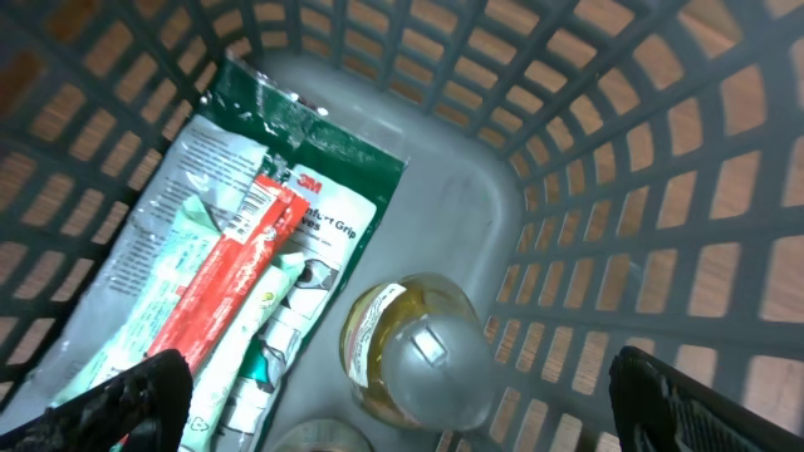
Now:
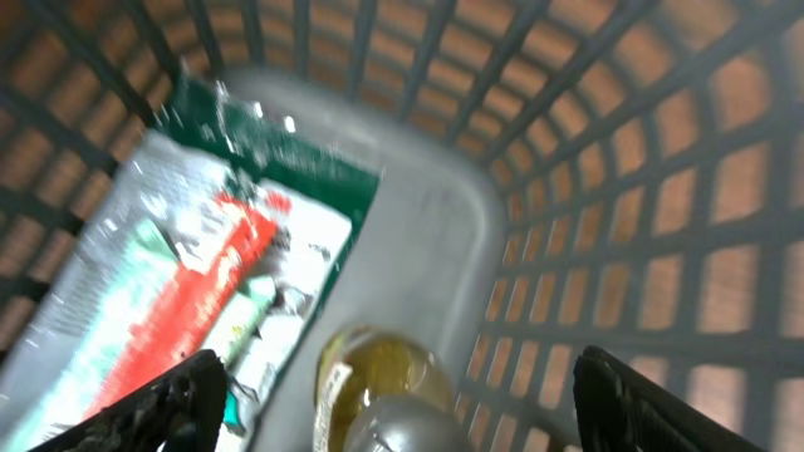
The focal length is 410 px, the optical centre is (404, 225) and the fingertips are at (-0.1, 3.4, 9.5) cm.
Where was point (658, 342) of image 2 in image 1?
[651, 324]
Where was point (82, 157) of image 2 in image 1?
[138, 136]
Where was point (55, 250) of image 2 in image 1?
[113, 220]
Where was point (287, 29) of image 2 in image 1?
[324, 21]
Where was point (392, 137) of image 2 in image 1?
[418, 127]
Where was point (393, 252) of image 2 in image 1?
[414, 235]
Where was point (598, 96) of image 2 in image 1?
[613, 98]
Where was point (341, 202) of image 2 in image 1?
[367, 186]
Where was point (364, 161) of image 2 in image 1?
[391, 148]
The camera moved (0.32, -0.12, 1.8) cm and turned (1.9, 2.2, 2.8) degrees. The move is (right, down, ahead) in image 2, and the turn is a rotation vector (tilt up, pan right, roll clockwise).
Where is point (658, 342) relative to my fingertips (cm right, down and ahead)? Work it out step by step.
Match in image 1: (651, 324)
Lens distortion: small
Corrected for the turn = (651, 324) rotated by (-1.9, -2.2, -2.8) degrees = (637, 324)
Disparity in x = 637 - 658 = -21 px
Pixels from centre = 637 - 404 = 233 px
Depth = (focal length × move right - pixels from centre × move ahead) / disparity = (410 × 0.32 - 233 × 1.8) / (-21) = (131.2 - 419.4) / (-21) = -288.2 / (-21) = 13.7 cm
Right of the camera = (x - centre x) × depth / focal length = (658 - 404) × 13.7 / 410 = 8.5 cm
Down from the camera = (y - centre y) × depth / focal length = (342 - 225) × 13.7 / 410 = 3.9 cm
From the fingertips = (right, down, depth) - fingertips = (8.5, 3.9, 13.7) - (-0.1, 3.4, 9.5) = (8.6, 0.5, 4.2) cm
Would the fingertips close on that exact spot? no
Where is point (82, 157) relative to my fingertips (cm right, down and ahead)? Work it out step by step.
Match in image 1: (138, 136)
Lens distortion: small
Corrected for the turn = (138, 136) rotated by (-1.9, -2.2, -2.8) degrees = (113, 162)
Disparity in x = 113 - 82 = 31 px
Pixels from centre = 113 - 404 = -291 px
Depth = (focal length × move right - pixels from centre × move ahead) / disparity = (410 × 0.32 - (-291) × 1.8) / 31 = (131.2 - (-523.8)) / 31 = 655 / 31 = 21.1 cm
Right of the camera ≈ -16.9 cm
Down from the camera ≈ -3.6 cm
From the fingertips = (right, down, depth) - fingertips = (-16.9, -3.6, 21.1) - (-0.1, 3.4, 9.5) = (-16.8, -7.0, 11.6) cm
Would the fingertips close on that exact spot? no
